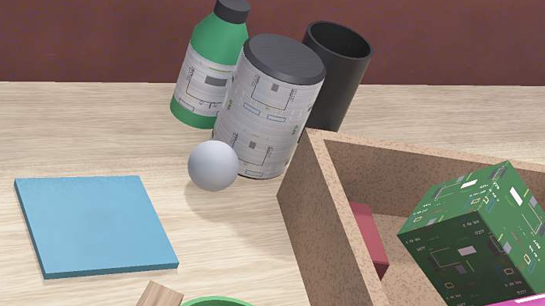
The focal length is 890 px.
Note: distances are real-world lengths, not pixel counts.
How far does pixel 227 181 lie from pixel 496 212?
0.226 m

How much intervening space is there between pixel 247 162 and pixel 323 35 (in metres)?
0.164

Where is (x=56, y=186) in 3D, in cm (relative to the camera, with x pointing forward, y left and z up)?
(67.7, 16.4, -2.6)

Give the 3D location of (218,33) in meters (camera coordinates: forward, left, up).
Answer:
(0.765, 0.047, 0.103)

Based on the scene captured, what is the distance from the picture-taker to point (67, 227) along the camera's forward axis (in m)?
0.646

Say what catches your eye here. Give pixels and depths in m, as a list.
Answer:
- box [487, 241]: 0.604 m
- tile [93, 226]: 0.656 m
- bottle [211, 62]: 0.773 m

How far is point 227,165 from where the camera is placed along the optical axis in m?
0.720

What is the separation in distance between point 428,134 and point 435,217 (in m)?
0.326

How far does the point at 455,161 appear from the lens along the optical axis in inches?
30.37

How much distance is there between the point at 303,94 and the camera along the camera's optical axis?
0.728 m

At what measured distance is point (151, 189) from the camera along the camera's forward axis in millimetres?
722

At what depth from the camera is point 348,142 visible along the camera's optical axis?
0.733 meters

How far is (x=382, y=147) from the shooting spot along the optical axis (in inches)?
29.27

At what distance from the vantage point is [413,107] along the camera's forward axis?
3.229ft
